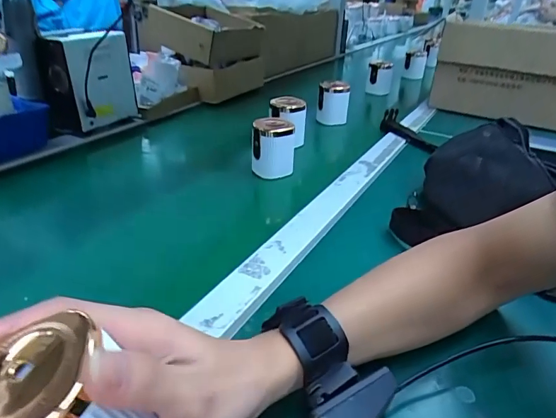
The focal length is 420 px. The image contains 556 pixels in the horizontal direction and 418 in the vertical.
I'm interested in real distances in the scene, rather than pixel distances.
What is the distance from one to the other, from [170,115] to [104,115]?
164mm

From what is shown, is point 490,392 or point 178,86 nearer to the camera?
point 490,392

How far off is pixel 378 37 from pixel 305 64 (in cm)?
103.5

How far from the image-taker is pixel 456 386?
11.83 inches

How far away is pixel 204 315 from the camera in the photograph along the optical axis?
1.139 feet

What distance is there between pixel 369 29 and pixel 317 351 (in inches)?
84.36

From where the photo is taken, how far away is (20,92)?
65.7cm

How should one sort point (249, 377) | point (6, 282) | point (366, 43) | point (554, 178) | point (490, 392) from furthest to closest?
point (366, 43) > point (6, 282) > point (554, 178) > point (490, 392) > point (249, 377)

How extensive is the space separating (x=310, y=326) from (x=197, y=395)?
9.0cm

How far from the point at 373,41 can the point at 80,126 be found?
1.79m

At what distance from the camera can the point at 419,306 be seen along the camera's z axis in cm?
30.3

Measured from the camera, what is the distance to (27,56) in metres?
0.64

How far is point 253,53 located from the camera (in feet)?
3.26

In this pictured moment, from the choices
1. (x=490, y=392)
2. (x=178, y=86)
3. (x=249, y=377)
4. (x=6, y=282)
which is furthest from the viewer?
(x=178, y=86)

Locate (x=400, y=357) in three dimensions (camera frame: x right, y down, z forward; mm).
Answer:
(91, 110, 312)

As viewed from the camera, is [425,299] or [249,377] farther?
[425,299]

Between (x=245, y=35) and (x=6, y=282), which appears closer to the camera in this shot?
(x=6, y=282)

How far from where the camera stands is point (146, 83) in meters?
0.82

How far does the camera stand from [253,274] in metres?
0.40

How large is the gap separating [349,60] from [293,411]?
5.622 feet

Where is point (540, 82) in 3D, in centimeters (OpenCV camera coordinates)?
(51.6, -24.8, 82.8)

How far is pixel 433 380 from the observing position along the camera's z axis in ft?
0.98

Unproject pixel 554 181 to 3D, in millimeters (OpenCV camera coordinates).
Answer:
(296, -30, 450)
